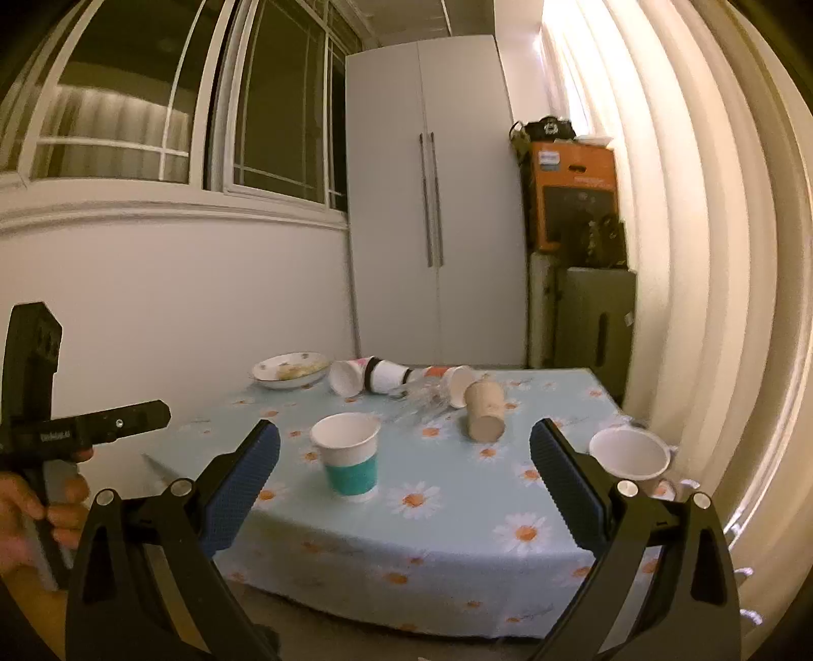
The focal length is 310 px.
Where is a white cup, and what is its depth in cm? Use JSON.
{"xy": [345, 446], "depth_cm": 32.5}
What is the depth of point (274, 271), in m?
1.180
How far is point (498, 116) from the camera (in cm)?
138.4
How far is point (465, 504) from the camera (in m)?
0.311
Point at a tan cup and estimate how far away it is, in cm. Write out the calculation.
Location: (483, 395)
Edges: (467, 412), (504, 411)
Span in the image = √((504 − 467)² + (412 − 411)²) = 37 px
Actual span ≈ 5.3 cm
Distance = focal length × actual span / span in the image = 310 × 5.3 / 37 = 44.4 cm
